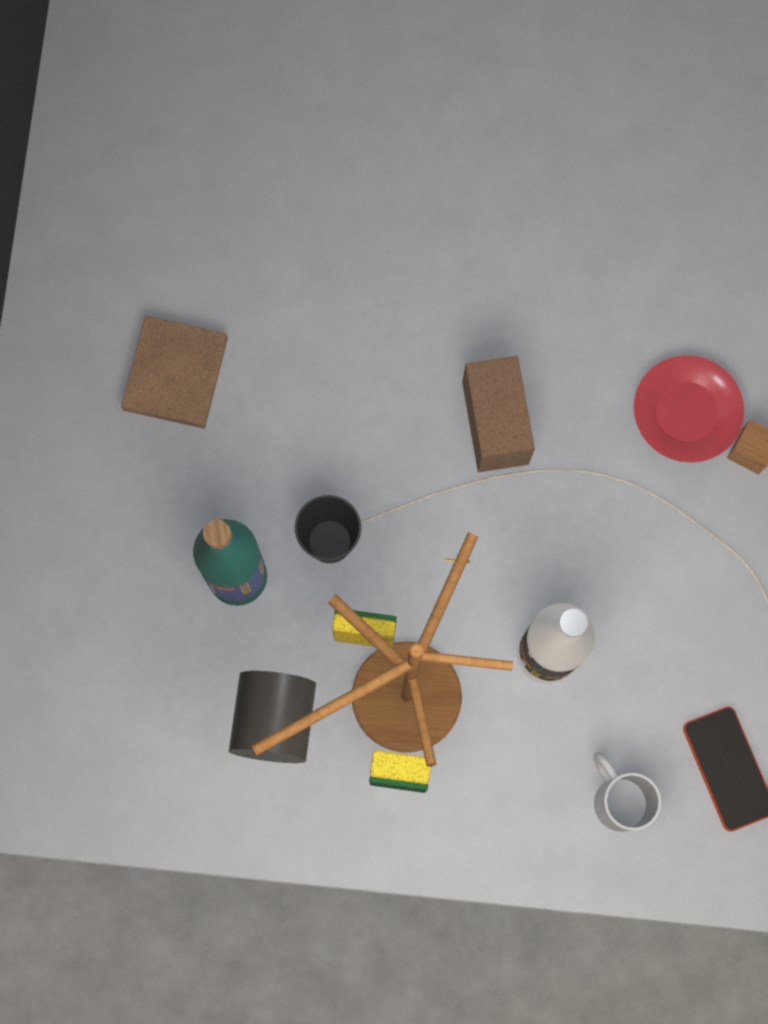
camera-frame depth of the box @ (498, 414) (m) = 2.2
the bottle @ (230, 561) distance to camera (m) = 2.0
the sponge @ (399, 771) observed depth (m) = 1.9
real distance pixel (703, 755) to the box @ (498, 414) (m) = 0.5
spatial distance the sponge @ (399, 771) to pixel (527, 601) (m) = 0.4
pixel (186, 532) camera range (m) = 2.2
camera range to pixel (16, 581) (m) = 2.2
